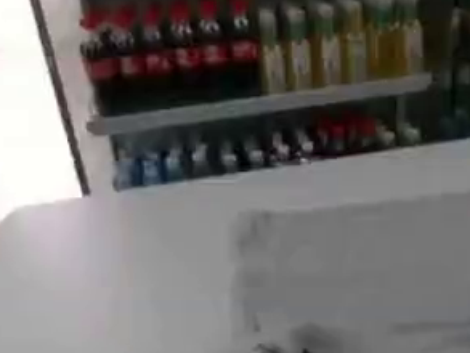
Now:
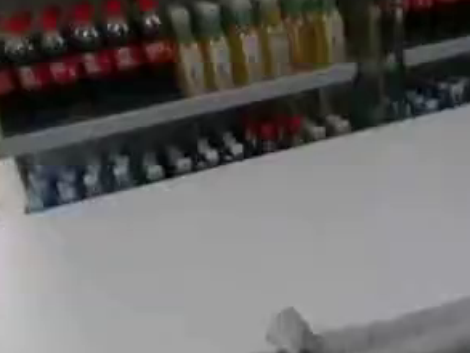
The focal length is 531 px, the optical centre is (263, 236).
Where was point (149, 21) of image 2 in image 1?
[238, 22]
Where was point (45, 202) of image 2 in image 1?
[131, 178]
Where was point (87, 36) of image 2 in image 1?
[181, 32]
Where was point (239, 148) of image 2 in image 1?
[310, 146]
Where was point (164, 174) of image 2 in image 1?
[238, 163]
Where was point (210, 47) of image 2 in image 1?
[292, 49]
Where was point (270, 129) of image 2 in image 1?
[341, 130]
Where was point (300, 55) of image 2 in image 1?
[378, 63]
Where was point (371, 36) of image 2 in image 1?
[449, 49]
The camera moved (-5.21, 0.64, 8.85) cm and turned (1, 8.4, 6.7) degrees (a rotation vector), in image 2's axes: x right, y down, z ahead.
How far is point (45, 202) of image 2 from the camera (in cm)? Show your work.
Match in image 1: (131, 178)
Lens distortion: small
Corrected for the turn = (131, 178) rotated by (-1, -8.4, -6.7) degrees = (39, 206)
Disparity in x = 39 - 45 = -6 px, too small to triangulate
Depth ≈ 128.3 cm
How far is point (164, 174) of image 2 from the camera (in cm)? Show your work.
Match in image 1: (238, 163)
Lens distortion: small
Corrected for the turn = (238, 163) rotated by (-1, -8.4, -6.7) degrees = (151, 179)
Disparity in x = 151 - 164 = -13 px
Pixels from centre = 151 - 263 = -112 px
Depth = (focal length * move right - pixels from centre * move ahead) / disparity = (531 * (-5.21) - (-112) * 8.85) / (-13) = (-2766.51 - (-991.2)) / (-13) = -1775.31 / (-13) = 136.6 cm
